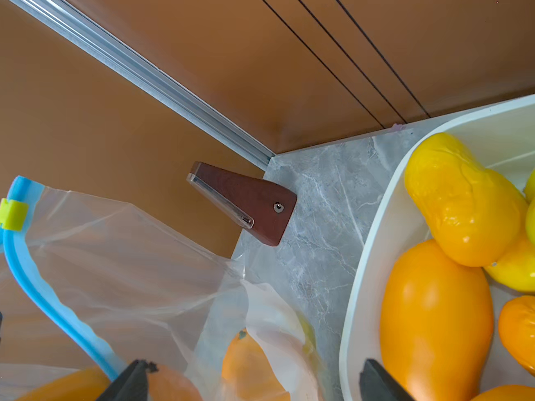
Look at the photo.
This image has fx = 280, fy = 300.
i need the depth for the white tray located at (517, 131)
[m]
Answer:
The depth is 0.228 meters.
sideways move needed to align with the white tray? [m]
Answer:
My estimate is 0.217 meters to the right.
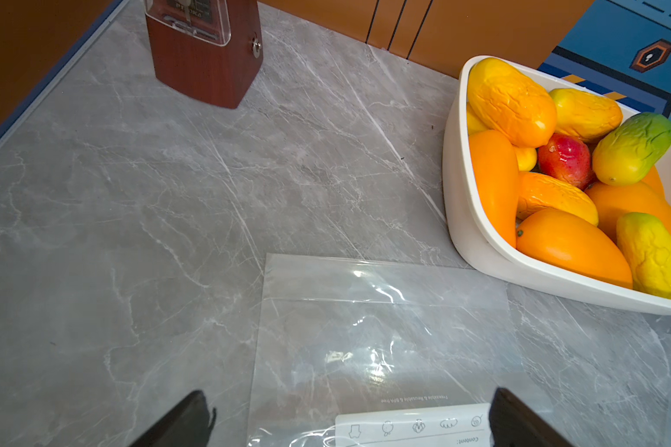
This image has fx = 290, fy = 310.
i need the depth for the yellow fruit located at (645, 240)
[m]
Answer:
The depth is 0.310 meters.
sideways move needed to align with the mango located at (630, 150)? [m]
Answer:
My estimate is 0.312 meters to the right.
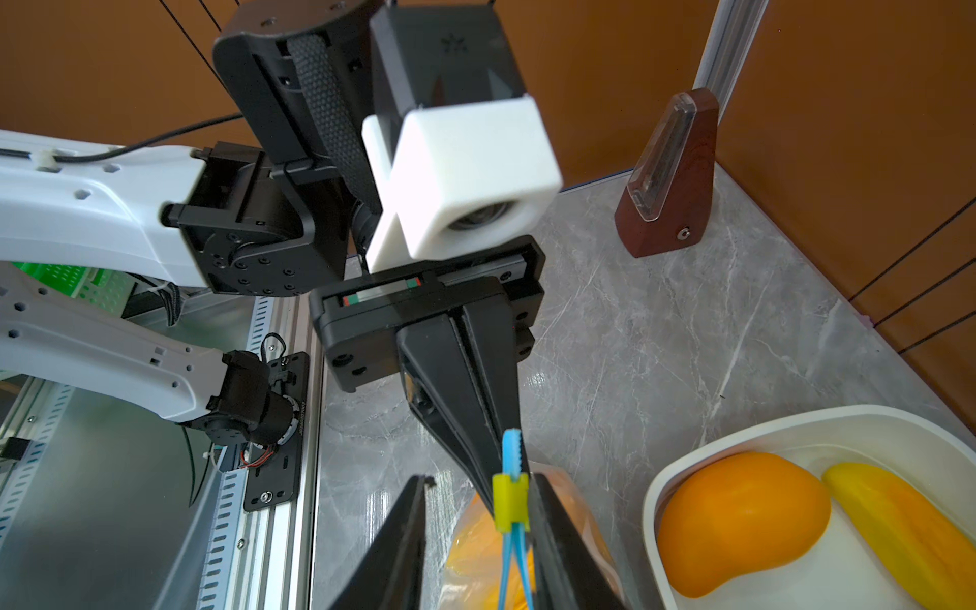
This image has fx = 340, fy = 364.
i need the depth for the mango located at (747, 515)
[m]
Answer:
The depth is 0.301 meters.
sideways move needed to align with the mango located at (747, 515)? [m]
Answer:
My estimate is 0.237 meters to the right.
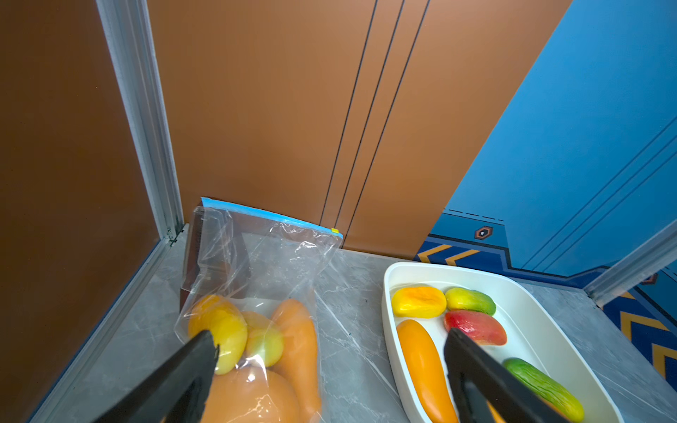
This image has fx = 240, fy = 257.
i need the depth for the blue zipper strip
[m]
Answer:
The depth is 0.308 meters.
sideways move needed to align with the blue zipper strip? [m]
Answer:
My estimate is 0.158 meters to the left.
